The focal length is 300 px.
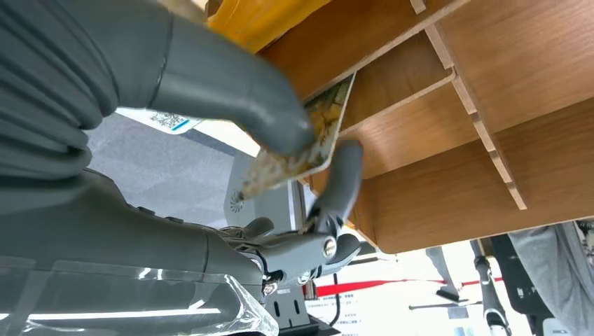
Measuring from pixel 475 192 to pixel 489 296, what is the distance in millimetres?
1958

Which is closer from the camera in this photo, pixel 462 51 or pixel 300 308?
pixel 462 51

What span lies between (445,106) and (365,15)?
0.090 metres

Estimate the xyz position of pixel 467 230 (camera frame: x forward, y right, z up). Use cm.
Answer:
(19.4, 11.1, -3.8)

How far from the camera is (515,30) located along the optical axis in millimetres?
149

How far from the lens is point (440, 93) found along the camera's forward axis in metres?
0.181

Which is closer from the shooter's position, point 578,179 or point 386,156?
point 578,179

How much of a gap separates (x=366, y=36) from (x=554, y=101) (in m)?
0.132

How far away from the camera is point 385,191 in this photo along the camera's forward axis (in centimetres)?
24.1

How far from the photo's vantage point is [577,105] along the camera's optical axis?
0.173 meters

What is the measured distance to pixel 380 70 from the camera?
148 mm

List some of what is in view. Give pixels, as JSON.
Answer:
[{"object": "card", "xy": [328, 133]}]

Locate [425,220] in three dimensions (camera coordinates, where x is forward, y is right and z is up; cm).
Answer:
(21.4, 9.2, -3.4)

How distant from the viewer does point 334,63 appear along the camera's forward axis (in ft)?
0.448

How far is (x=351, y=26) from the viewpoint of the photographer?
5.28 inches

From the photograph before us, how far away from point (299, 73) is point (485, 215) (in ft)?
0.479

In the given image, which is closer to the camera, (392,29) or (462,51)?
(392,29)

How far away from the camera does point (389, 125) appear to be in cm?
20.6
